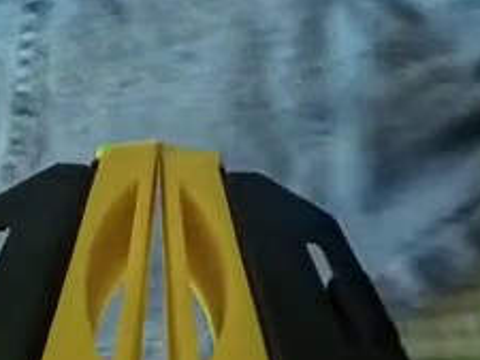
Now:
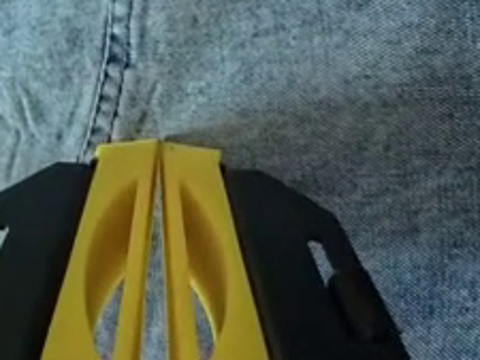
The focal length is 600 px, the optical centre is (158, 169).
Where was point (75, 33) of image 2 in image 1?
out of view
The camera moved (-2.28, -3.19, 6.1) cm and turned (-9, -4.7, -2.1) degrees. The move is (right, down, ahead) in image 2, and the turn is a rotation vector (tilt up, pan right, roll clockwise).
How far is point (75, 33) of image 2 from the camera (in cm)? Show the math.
Match in image 1: out of view, so can't triangulate
Estimated depth ≈ 20.0 cm
